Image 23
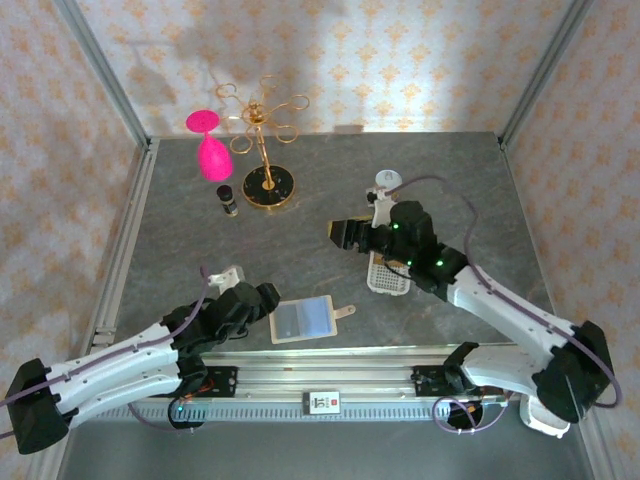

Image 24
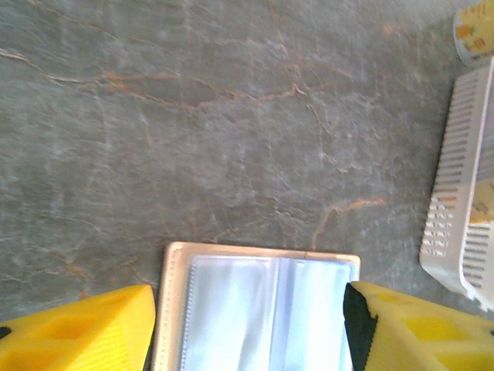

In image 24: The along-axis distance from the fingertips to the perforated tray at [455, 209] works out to 18.5 cm.
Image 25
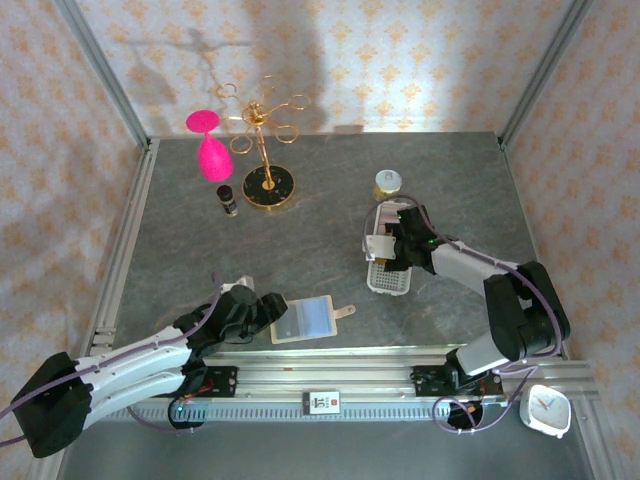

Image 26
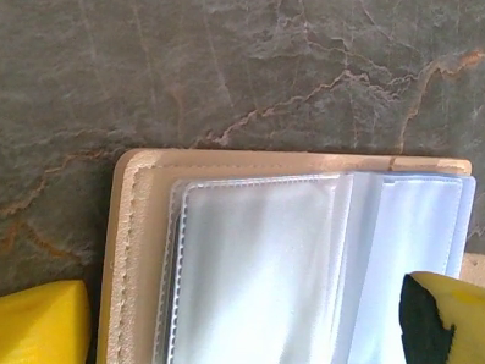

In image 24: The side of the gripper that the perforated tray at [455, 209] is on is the right.
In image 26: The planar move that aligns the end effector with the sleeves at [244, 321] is 0.0 cm left and 2.0 cm down.
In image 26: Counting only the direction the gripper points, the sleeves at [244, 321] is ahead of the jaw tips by 1.2 cm.
